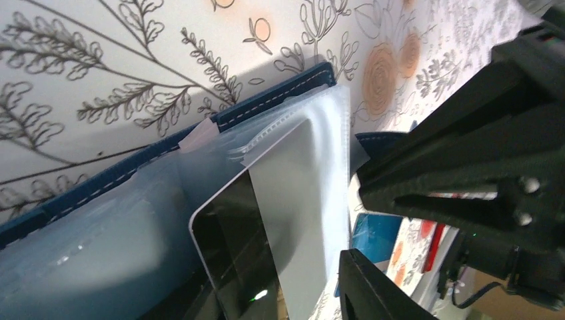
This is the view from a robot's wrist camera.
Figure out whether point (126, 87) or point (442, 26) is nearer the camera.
point (126, 87)
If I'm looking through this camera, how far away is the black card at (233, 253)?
7.9 centimeters
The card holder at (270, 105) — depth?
9.7 centimeters
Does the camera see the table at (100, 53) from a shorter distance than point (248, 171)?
yes
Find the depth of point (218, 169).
7.6 centimeters
